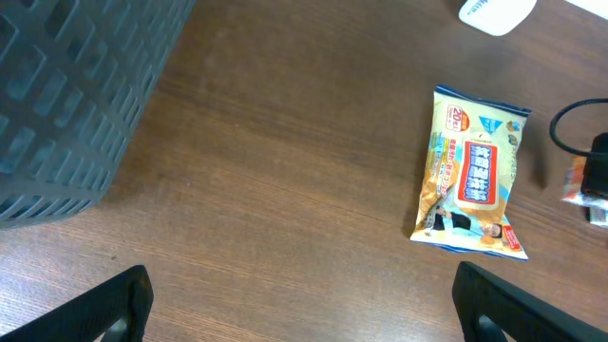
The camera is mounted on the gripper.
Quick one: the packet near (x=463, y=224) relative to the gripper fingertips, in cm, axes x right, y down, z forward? (19.8, 3.2, 28.5)
